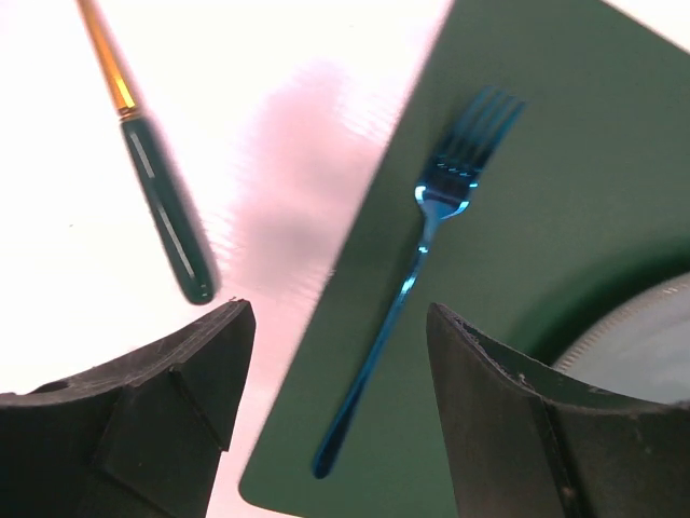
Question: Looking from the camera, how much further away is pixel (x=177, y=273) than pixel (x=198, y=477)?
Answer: 8.8 centimetres

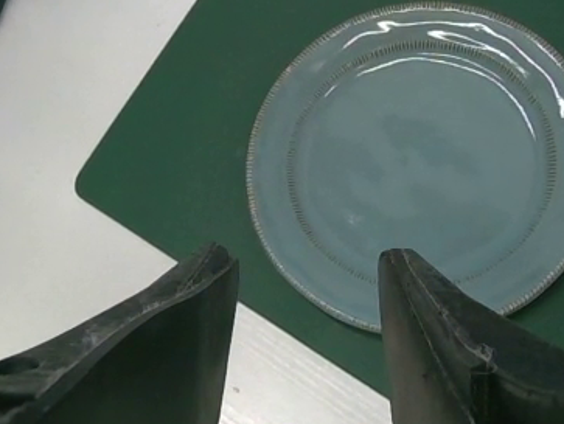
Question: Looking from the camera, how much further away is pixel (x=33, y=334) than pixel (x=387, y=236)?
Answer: 6.4 centimetres

